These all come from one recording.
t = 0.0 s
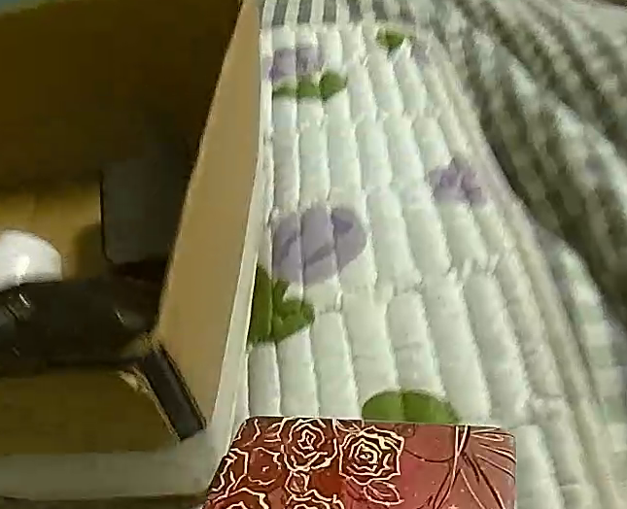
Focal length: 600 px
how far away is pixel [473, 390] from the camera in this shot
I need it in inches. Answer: 7.7 in
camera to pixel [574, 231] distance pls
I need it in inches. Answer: 9.1 in
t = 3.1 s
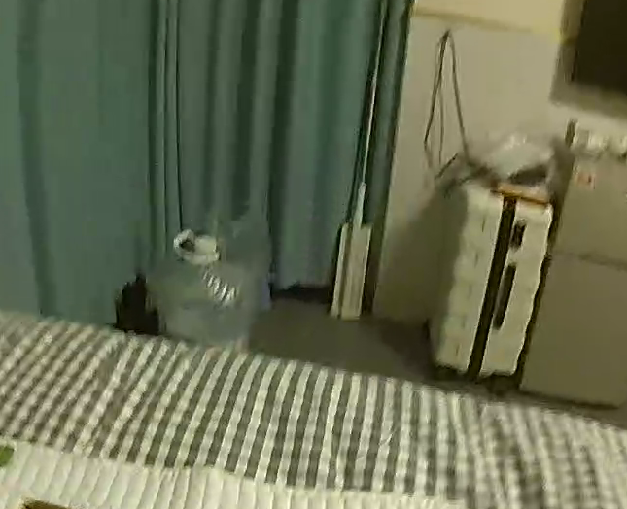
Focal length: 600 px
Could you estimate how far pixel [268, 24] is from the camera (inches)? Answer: 81.8 in
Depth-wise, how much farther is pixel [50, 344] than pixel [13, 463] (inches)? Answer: 6.4 in
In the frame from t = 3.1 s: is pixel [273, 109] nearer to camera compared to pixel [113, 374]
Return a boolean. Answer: false
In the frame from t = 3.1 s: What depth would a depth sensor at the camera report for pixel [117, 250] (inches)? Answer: 83.2 in
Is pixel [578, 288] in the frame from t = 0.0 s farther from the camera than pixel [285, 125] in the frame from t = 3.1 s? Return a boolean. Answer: false
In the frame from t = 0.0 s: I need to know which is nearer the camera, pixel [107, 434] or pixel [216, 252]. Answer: pixel [107, 434]
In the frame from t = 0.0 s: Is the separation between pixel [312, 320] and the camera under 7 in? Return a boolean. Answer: false
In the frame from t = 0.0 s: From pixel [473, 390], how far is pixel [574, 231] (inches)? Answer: 3.4 in
